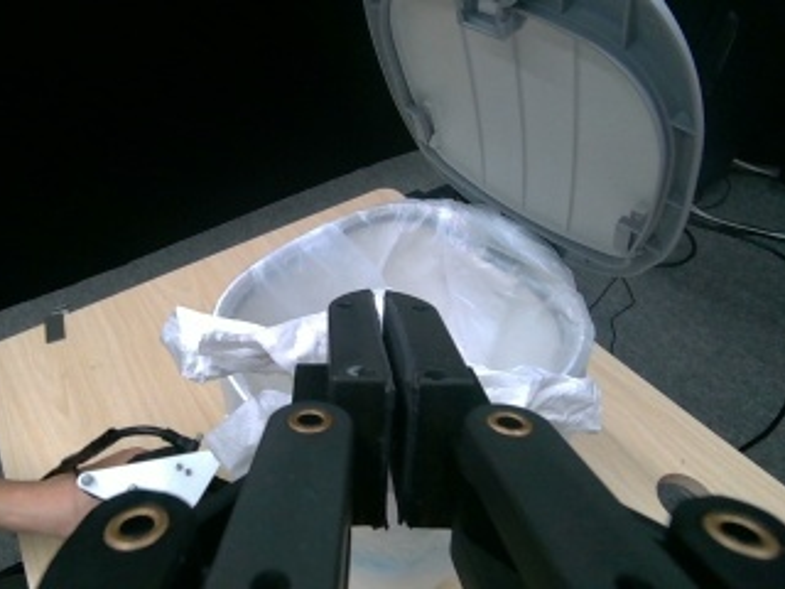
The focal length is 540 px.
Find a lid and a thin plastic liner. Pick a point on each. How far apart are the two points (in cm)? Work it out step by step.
Lid: at (545, 87), depth ≈ 24.6 cm
Thin plastic liner: at (437, 251), depth ≈ 39.0 cm
Offset in the image plane ≈ 6.7 cm
Depth offset = 39.0 − 24.6 = 14.4 cm
Straight-line distance = √(offset in the image plane² + depth offset²) = √(6.7² + 14.4²) = 15.9 cm
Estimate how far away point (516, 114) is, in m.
0.278
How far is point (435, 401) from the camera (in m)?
0.075
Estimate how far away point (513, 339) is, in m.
0.367
